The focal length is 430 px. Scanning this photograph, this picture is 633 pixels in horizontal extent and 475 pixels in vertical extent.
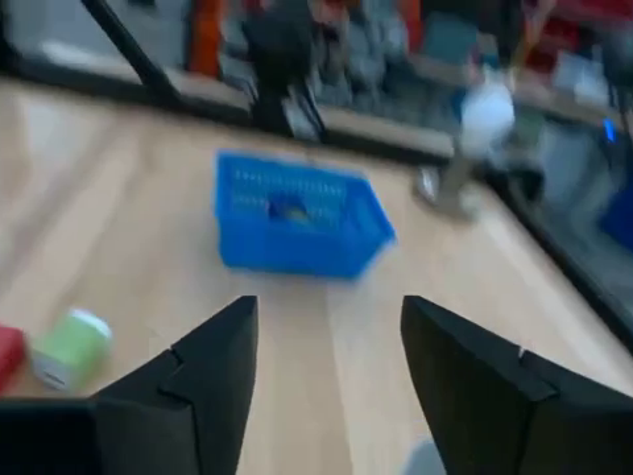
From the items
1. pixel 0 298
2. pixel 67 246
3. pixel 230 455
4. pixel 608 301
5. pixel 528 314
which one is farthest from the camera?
pixel 608 301

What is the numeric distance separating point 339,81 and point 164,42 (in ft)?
3.55

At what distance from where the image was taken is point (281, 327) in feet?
1.06

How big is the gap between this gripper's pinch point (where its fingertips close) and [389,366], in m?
0.23

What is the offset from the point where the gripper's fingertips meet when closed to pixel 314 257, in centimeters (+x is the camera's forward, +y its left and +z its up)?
(25.8, 0.6, 0.2)

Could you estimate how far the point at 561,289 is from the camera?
1.618 feet

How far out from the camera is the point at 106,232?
349 mm

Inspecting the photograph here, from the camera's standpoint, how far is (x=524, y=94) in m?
2.17

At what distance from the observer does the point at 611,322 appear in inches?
17.87

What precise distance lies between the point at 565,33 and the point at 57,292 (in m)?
4.21

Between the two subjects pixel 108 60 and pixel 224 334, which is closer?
pixel 224 334

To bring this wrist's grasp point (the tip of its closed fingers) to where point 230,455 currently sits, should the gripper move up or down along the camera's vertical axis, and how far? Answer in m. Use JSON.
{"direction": "down", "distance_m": 0.021}

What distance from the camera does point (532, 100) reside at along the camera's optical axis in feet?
7.20

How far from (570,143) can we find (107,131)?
3.13m

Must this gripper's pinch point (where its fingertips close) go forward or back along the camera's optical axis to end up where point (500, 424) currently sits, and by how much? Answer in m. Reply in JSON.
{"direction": "back", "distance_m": 0.043}

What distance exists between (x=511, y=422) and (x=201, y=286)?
11.58 inches

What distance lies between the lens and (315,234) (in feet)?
1.14

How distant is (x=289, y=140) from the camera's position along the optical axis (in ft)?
2.02

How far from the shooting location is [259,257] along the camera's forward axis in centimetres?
35.8

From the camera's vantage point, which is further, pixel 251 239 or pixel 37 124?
pixel 37 124

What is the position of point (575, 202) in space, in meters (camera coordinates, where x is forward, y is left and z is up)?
(2.817, -1.634, 0.221)

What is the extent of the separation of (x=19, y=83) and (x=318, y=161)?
40.5 cm

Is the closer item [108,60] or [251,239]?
[251,239]

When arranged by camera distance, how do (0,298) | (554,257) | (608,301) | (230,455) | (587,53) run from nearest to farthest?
(230,455) → (0,298) → (608,301) → (554,257) → (587,53)

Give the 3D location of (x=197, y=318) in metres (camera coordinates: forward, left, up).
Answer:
(0.305, 0.087, -0.059)

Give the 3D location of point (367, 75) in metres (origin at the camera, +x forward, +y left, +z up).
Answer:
(2.093, -0.241, 0.780)

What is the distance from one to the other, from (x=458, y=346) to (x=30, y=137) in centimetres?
50.2
